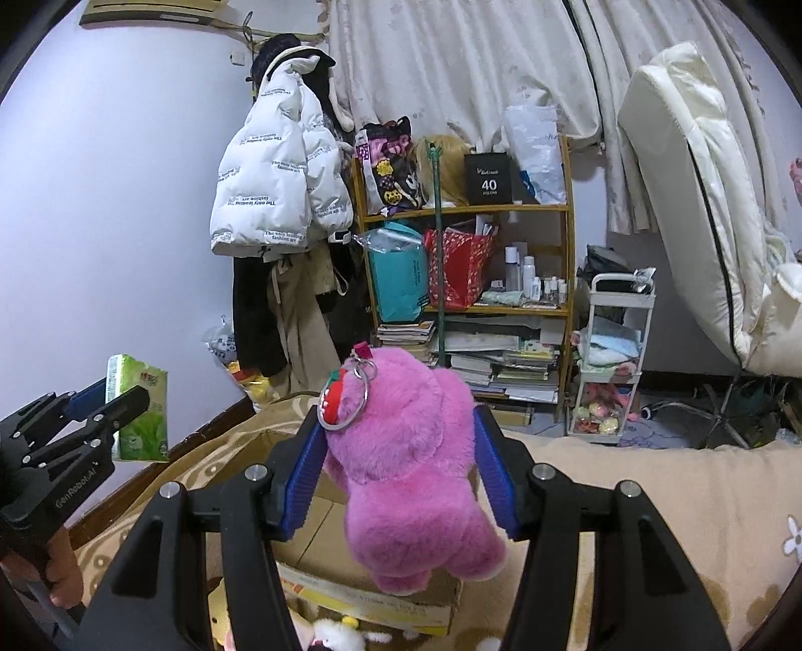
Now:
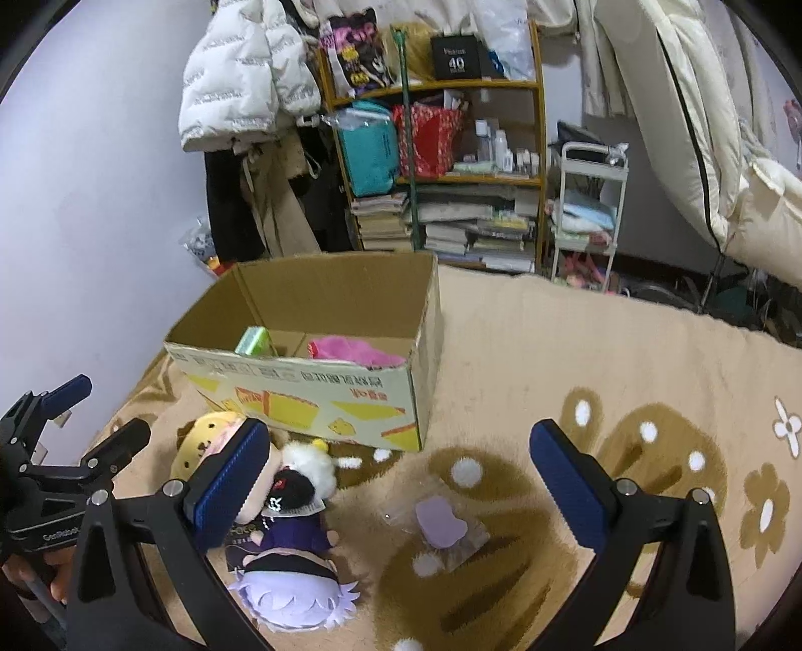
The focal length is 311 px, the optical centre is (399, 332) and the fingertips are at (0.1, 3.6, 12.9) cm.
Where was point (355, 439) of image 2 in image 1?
[385, 624]
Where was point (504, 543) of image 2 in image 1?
out of view
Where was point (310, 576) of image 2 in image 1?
out of view
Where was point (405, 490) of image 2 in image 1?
out of view
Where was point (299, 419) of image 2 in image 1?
[331, 605]
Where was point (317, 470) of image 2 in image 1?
[350, 649]
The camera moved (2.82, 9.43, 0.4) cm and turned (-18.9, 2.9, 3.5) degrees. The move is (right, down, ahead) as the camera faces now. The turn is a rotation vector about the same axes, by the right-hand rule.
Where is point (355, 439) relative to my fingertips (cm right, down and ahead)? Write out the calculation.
In image 1: (385, 624)
Lens distortion: too large to triangulate
Depth by eye: about 25.2 cm
Right of the camera: about -3.8 cm
Down from the camera: about 9.1 cm
From the fingertips = (right, down, depth) - fingertips = (-3.8, 9.1, 25.2) - (0.1, 3.6, 12.9) = (-3.9, 5.5, 12.3) cm
If I closed now, would that point be between the fingertips? no
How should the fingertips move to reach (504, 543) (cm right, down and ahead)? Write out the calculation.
In image 1: out of view, so can't triangulate
Depth by eye: about 18.2 cm
Right of the camera: about 7.8 cm
Down from the camera: about 15.7 cm
From the fingertips = (right, down, depth) - fingertips = (7.8, 15.7, 18.2) - (0.1, 3.6, 12.9) = (7.7, 12.1, 5.3) cm
If I closed now, would that point be between the fingertips? no
